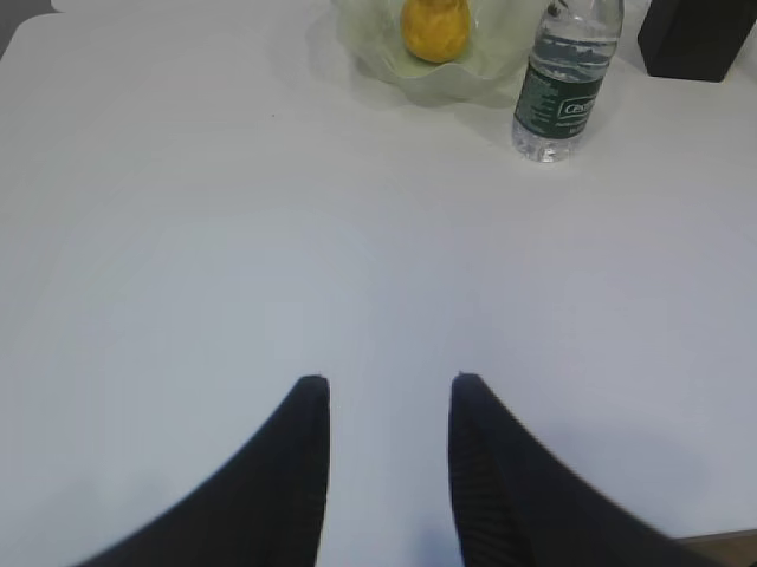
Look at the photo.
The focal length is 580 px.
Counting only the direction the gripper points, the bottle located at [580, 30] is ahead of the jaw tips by 34.2 cm.
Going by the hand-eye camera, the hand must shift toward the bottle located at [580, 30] up.
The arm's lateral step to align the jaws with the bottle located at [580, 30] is 13.6 cm to the right.
